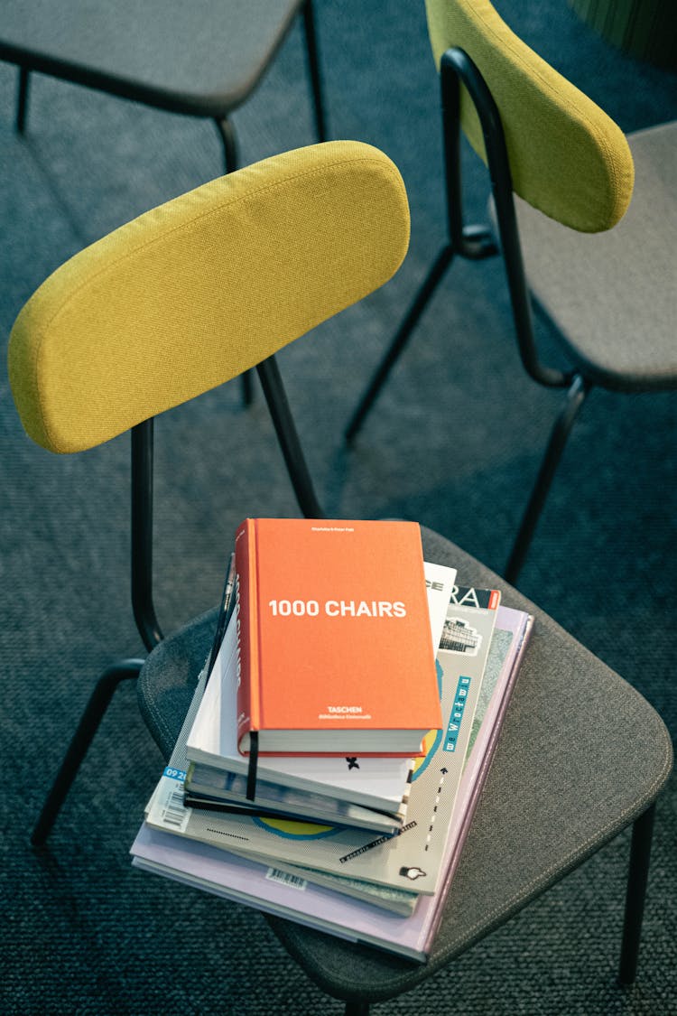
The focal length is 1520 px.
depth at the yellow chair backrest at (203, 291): 1.31 m
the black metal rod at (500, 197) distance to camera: 1.55 m
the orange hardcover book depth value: 1.23 m
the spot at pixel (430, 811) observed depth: 1.24 m
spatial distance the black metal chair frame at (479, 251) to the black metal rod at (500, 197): 0.18 m
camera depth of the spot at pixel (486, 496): 2.05 m
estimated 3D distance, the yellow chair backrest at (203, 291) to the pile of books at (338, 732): 0.40 m
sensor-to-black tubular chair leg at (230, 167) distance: 1.78 m
